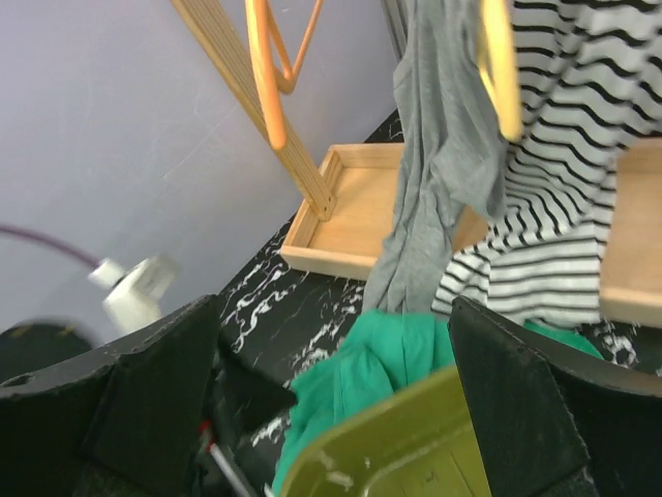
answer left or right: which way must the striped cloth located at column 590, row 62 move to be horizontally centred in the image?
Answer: left
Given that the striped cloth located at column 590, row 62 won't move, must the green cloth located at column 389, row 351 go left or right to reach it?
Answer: right
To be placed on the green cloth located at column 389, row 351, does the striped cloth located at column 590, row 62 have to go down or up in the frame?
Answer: down
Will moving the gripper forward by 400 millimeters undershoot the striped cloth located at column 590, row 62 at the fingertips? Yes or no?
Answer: no
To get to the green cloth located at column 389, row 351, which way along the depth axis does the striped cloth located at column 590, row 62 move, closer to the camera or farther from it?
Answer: farther
